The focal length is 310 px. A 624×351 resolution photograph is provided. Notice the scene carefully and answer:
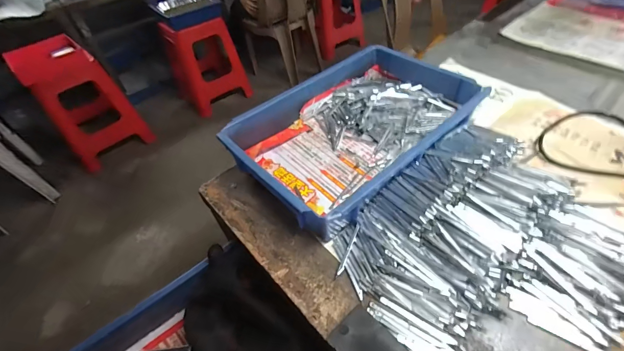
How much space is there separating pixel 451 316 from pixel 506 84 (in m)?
0.57

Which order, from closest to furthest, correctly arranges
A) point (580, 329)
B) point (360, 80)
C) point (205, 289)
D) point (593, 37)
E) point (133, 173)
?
point (580, 329), point (205, 289), point (360, 80), point (593, 37), point (133, 173)

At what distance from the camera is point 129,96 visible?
203.6cm

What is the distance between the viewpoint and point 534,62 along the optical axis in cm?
76.3

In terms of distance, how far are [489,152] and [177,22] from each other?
170.8cm

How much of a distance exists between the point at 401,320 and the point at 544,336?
0.16 m

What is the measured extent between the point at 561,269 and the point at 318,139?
42.7 centimetres

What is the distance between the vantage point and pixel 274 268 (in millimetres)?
443

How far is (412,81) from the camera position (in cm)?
68.1

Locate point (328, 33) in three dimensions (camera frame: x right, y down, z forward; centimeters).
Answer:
(11.8, -102.7, 224.7)

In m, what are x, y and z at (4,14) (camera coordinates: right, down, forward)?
(-1.380, -0.725, 1.433)

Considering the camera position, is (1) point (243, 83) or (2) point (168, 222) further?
(1) point (243, 83)

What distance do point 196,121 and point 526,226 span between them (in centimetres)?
174.4

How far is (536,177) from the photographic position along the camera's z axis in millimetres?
490

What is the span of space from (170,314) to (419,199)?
0.49 meters

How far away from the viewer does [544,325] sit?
0.36 m

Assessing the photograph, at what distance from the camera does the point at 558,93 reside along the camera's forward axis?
2.188 feet

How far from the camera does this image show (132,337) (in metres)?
0.55

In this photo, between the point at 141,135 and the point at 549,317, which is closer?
the point at 549,317

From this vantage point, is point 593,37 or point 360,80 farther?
point 593,37

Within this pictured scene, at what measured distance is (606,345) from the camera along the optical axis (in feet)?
1.10

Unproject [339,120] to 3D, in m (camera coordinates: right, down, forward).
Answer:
(0.059, -0.116, 0.649)

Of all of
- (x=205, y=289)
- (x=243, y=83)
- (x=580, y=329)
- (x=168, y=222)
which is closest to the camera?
(x=580, y=329)
